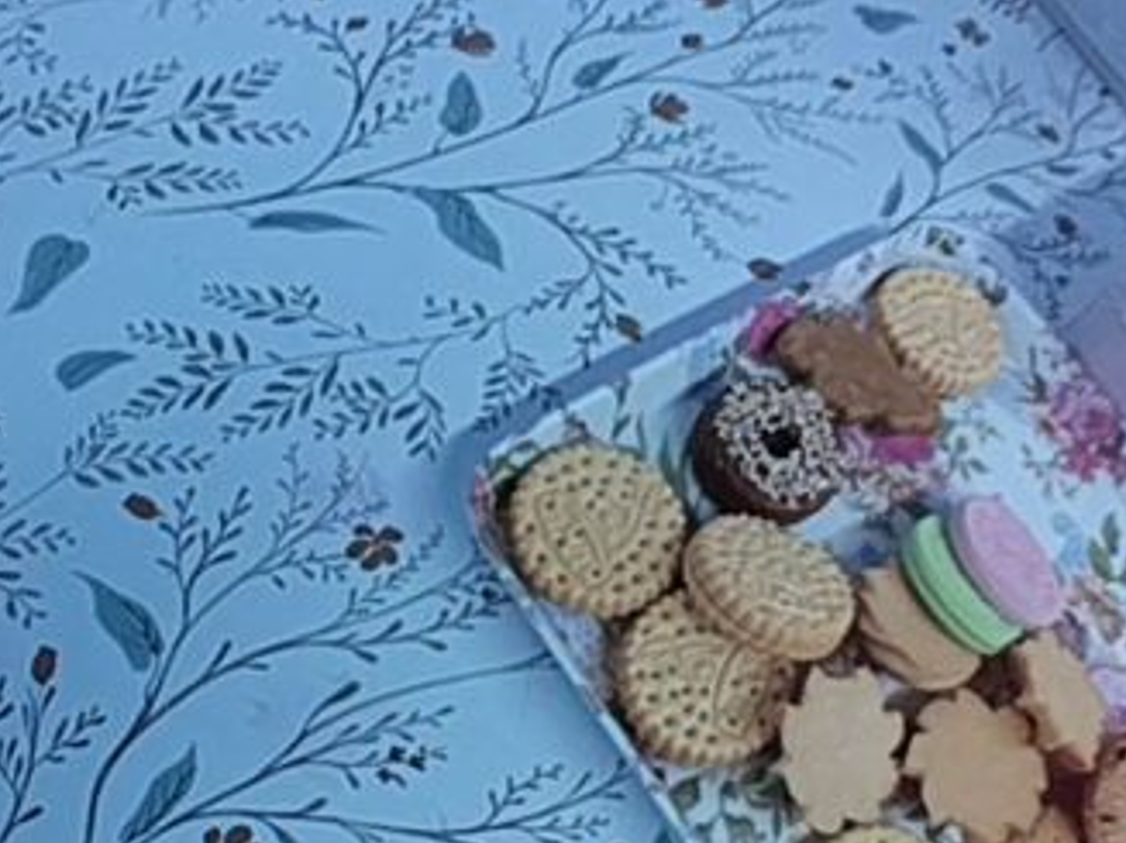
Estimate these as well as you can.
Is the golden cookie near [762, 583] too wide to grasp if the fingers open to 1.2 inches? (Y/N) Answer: Y.
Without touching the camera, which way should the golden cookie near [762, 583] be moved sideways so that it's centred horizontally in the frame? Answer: left
